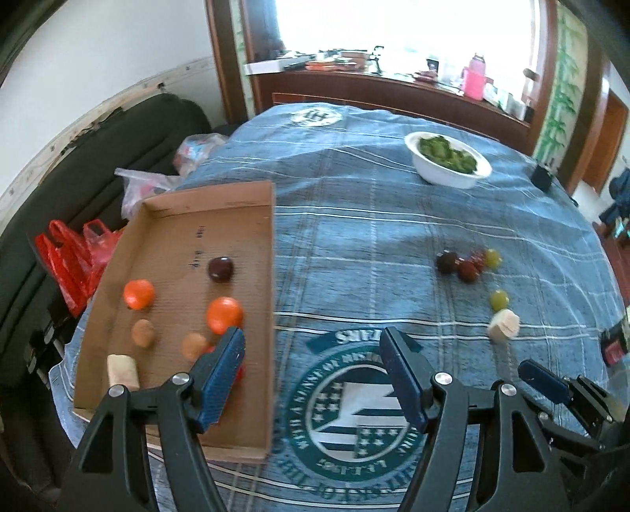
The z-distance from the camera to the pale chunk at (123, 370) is 15.4 cm.
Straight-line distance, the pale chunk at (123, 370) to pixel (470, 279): 35.9 cm.
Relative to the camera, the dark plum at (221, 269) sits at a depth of 23.0 cm.
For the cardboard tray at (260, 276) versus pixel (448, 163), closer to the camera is the cardboard tray at (260, 276).
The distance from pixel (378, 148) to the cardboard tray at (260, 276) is 30.3 cm.
